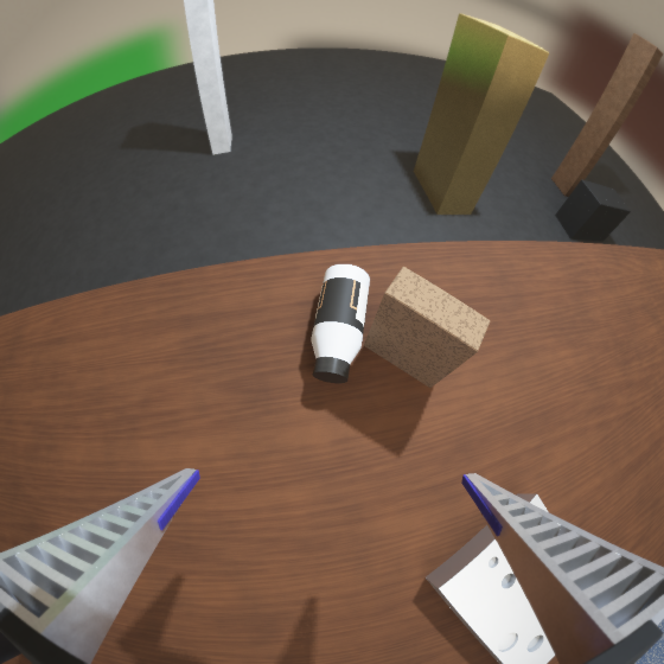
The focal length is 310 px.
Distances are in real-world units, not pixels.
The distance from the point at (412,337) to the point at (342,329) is 2.2 inches.
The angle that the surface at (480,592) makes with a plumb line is 90 deg.
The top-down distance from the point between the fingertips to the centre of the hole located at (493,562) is 6.6 inches.
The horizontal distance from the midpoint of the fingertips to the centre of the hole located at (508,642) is 9.8 inches.
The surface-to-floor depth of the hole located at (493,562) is 0.2 inches.
